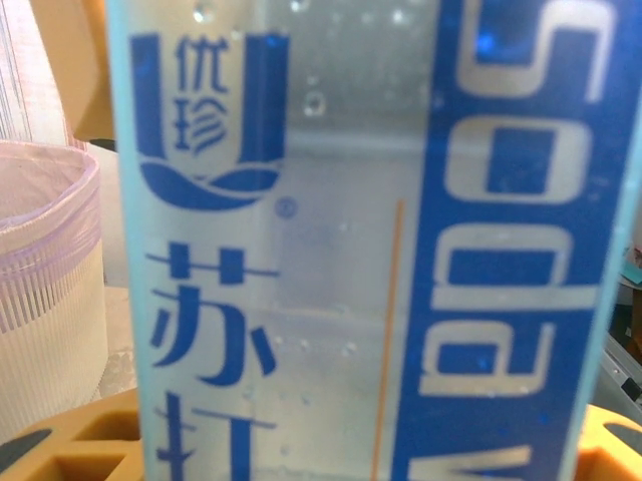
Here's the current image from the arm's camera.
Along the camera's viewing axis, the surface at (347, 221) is 4.4 cm out.
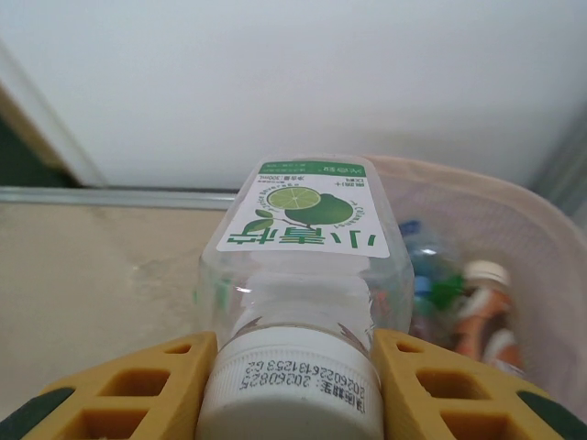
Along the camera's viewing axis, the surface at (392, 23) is 48.1 cm out.
